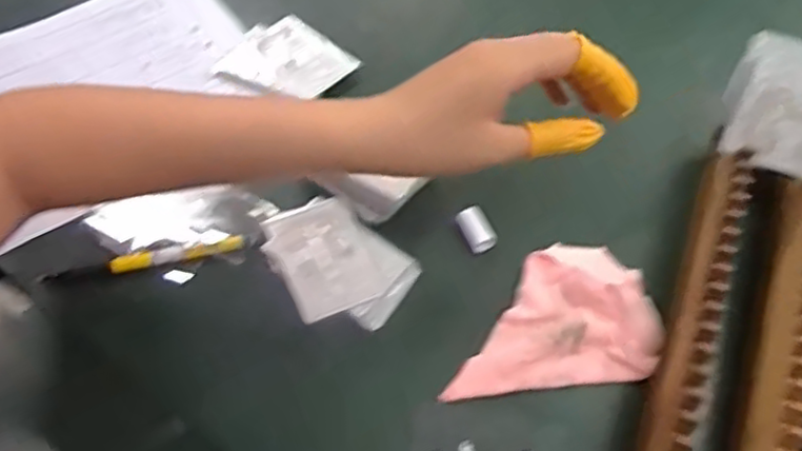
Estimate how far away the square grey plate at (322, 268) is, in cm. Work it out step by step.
Edge pixels: (294, 209), (350, 309)
Actual span across the view ≈ 7.7 cm
Apparent span = √((350 - 294)² + (309 - 209)²) = 115 px
Focal length ≈ 700 px
Distance = focal length · actual span / apparent span = 700 · 7.7 / 115 = 46.9 cm
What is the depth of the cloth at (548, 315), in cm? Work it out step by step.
Edge pixels: (444, 388), (658, 364)
Actual span across the view ≈ 14.0 cm
Apparent span = √((658 - 444)² + (388 - 364)²) = 215 px
Distance = focal length · actual span / apparent span = 700 · 14.0 / 215 = 45.6 cm
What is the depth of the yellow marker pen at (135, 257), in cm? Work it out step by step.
Edge pixels: (38, 279), (258, 238)
Actual span across the view ≈ 15.2 cm
Apparent span = √((258 - 38)² + (279 - 238)²) = 224 px
Distance = focal length · actual span / apparent span = 700 · 15.2 / 224 = 47.5 cm
